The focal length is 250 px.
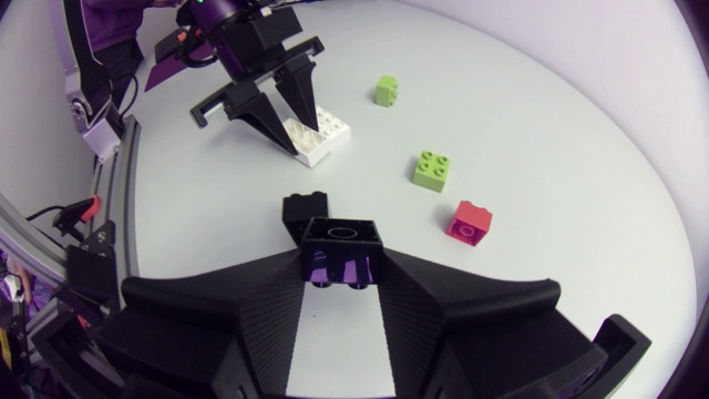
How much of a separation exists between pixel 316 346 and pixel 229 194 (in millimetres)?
180

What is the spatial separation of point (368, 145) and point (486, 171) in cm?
14.0

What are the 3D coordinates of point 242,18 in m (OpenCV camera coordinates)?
(-0.096, -0.156, 0.182)

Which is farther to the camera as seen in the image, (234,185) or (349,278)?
(234,185)

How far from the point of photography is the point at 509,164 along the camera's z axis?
25.6 cm

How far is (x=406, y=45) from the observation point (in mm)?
455

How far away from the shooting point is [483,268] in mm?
190

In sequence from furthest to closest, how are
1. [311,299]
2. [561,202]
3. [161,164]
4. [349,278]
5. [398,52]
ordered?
[398,52] > [161,164] > [561,202] > [311,299] > [349,278]

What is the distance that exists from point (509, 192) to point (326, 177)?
200 millimetres

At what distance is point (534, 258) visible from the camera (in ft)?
0.613

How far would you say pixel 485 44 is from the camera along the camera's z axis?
48.1 cm

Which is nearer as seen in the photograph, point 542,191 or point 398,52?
point 542,191

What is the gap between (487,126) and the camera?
11.65 inches

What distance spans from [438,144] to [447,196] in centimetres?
7.3

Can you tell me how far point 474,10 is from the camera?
52.3cm

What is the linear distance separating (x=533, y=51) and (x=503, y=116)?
0.385m

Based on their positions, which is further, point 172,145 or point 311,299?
point 172,145

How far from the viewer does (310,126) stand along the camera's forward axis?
27.0cm

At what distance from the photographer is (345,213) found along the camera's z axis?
235 mm

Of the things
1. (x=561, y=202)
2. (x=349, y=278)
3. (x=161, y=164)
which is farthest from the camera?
(x=161, y=164)

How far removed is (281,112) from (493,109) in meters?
0.312

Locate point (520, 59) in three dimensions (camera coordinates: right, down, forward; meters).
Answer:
(0.423, -0.308, 0.443)

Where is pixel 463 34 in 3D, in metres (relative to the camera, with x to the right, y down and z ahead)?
(0.307, -0.394, 0.516)
